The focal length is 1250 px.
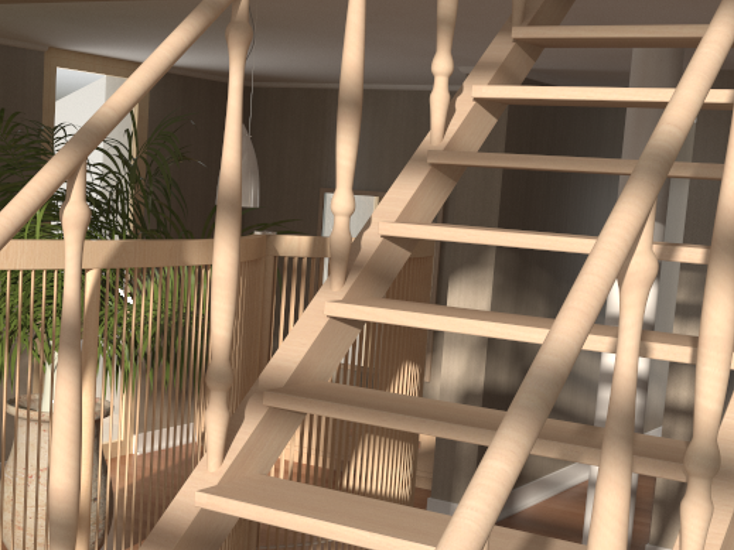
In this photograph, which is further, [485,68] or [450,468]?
[450,468]

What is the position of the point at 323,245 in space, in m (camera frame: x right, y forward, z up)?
(-0.11, 3.07, 0.07)

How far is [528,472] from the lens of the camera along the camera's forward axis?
23.8 ft

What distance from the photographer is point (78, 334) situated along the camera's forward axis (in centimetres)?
203

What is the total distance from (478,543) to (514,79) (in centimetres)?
235

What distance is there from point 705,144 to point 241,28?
161 inches

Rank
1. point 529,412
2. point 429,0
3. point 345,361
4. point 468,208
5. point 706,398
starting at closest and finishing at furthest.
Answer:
point 529,412 → point 706,398 → point 345,361 → point 429,0 → point 468,208

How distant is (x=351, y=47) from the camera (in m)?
2.71

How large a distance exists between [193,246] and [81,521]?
0.59 meters

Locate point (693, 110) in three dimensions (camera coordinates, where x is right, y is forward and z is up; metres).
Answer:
(0.41, 1.63, 0.21)

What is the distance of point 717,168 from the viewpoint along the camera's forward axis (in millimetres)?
2670

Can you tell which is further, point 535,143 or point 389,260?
point 535,143

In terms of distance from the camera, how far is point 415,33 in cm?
526

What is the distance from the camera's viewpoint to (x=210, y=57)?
6.89 metres

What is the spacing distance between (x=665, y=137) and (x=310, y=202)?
268 inches

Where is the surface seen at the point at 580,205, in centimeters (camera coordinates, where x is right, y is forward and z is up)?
(125, 752, 40)

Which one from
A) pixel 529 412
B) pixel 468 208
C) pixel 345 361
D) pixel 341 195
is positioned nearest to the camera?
pixel 529 412

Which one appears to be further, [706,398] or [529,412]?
[706,398]

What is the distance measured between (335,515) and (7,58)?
5.00m

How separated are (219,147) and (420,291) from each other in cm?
505

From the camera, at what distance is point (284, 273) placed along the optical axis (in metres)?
3.03

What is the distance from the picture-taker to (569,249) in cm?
261

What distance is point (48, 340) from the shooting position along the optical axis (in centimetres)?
547
